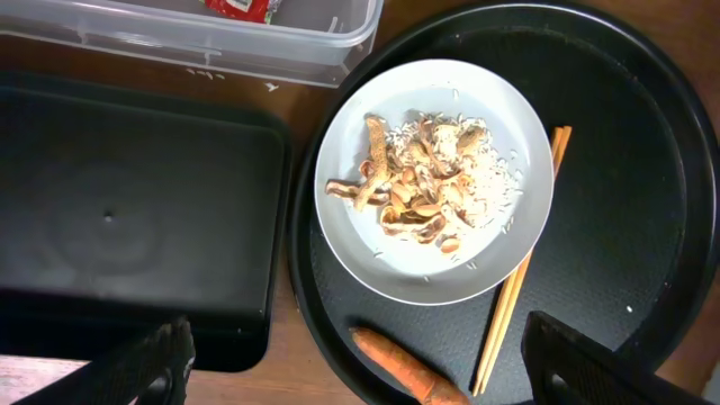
The black tray seen at [619, 279] sits on which side of the fingers, left or right? -> right
Would a 70 millimeters advance of the TCP along its approach vector fall short of the orange carrot? Reply YES or NO. -> YES.
teleop check: sideways distance from claw to the orange carrot (millimetres)? Leave out the unit. Count right as positive. -> 46
With 130 millimeters more along my pointing direction, would I still be short of the black tray seen at [619, 279]? Reply YES or NO. -> YES.
Based on the wrist camera, what up or down move of the end effector aligns it with the orange carrot (millimetres)? Leave out the unit. Count down as positive. -> 184
